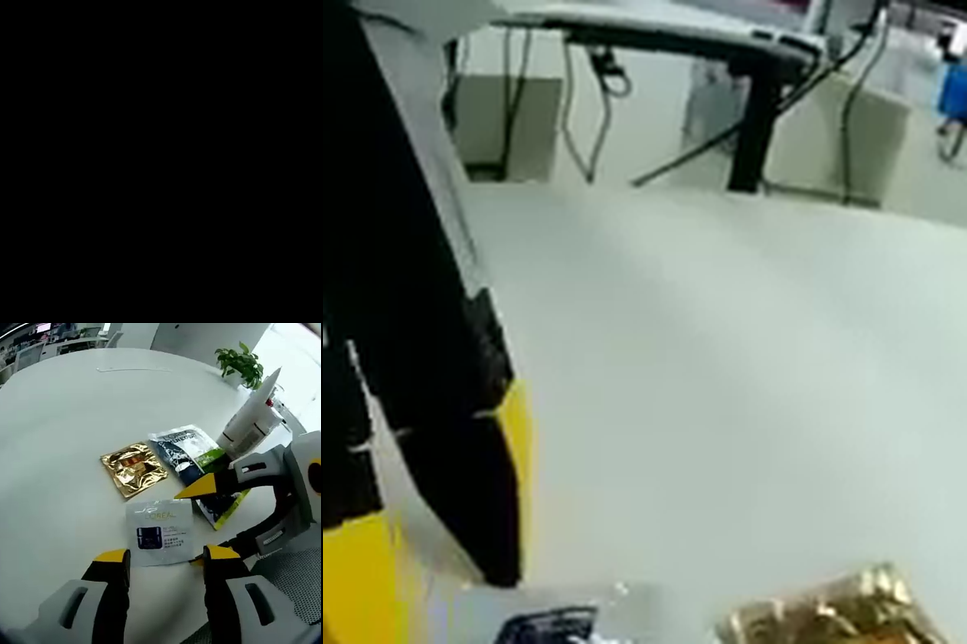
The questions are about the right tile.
The photo places the point at 717,445 at a depth of two hundred twenty-six millimetres.
Going straight from the point at 621,638 to the point at 556,14 covers four hundred five millimetres.
Of the point at 556,14 and the point at 422,103, the more distant from the viewpoint is the point at 556,14.
Seen from the camera, the point at 648,329 lies at a depth of two hundred ninety-two millimetres.
